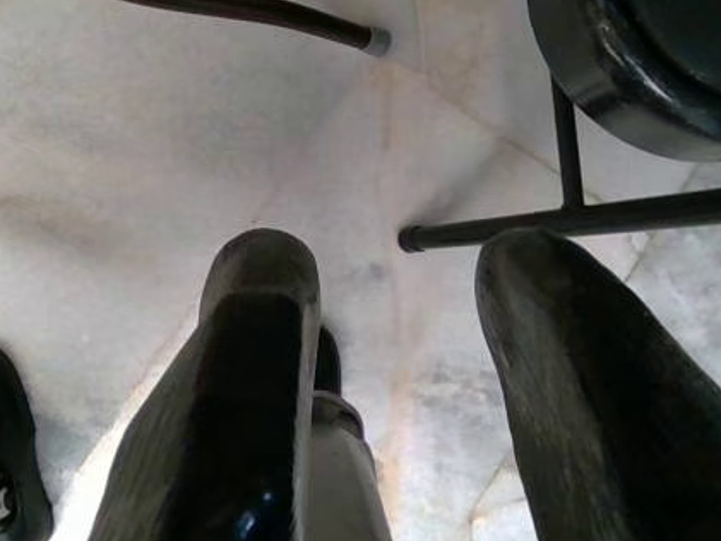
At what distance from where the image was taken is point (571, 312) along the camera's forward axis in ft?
0.26

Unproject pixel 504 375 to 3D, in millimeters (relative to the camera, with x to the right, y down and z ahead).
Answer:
(19, 14, 98)

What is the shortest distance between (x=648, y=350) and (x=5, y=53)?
677 mm

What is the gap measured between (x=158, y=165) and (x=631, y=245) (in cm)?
45.2

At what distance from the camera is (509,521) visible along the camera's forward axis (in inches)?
26.45

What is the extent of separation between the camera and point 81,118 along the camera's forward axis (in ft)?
2.02

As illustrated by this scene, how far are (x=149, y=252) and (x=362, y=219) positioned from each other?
0.649 ft

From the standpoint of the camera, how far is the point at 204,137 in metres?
0.63

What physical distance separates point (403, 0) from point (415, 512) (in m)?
0.48

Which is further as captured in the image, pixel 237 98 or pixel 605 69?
pixel 237 98

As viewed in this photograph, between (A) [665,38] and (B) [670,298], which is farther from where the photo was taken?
(B) [670,298]

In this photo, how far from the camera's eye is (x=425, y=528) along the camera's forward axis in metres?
0.67

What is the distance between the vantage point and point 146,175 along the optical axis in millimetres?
624

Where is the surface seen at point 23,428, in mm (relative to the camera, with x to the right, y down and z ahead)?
(-300, 141, 611)

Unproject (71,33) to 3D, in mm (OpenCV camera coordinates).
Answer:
(-268, -220, 611)

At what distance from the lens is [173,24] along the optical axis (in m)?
0.62

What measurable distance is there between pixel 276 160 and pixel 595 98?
41.9cm

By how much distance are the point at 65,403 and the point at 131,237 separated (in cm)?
16.2

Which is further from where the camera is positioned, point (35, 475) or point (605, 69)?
point (35, 475)

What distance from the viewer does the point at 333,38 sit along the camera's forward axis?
0.60 m

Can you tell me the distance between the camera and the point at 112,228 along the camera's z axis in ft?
2.05
